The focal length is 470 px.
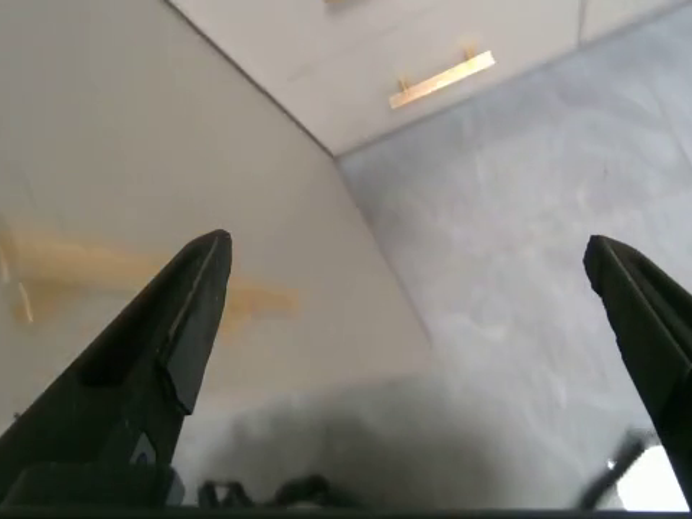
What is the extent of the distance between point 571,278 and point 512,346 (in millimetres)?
141

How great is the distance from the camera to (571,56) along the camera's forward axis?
0.757 m

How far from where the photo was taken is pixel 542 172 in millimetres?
751

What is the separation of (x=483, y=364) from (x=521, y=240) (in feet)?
0.690

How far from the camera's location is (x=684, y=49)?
693 mm

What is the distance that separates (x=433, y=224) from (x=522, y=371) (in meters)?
0.282

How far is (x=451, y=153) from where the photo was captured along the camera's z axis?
0.813 m

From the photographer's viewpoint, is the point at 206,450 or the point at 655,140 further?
the point at 206,450

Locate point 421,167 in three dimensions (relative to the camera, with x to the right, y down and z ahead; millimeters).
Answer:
(135, -163, 831)

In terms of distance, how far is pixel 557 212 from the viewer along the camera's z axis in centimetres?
73.6

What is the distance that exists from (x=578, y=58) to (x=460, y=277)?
1.352 feet

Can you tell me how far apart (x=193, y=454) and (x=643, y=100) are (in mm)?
1010

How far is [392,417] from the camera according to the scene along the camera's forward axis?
79.0 cm

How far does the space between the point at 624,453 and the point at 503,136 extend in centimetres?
52.3

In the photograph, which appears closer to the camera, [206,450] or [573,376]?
[573,376]

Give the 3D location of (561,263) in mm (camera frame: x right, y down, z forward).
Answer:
(341, 6, 724)

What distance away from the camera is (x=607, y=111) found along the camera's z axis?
28.47 inches

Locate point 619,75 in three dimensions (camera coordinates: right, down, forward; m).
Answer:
(0.438, -0.295, 0.723)

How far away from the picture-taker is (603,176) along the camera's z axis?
2.352 feet

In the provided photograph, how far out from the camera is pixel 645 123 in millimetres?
702
